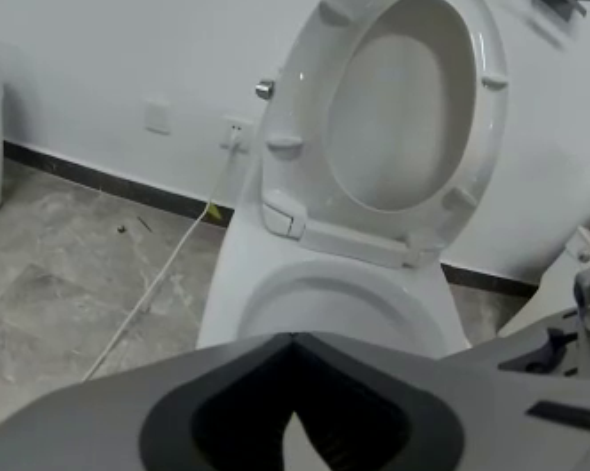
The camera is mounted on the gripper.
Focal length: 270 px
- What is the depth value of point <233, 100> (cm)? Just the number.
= 65.2
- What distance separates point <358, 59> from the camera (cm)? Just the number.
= 32.7
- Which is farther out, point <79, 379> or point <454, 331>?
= point <79, 379>
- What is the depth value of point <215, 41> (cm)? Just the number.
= 55.1
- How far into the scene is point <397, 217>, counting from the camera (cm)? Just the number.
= 38.4
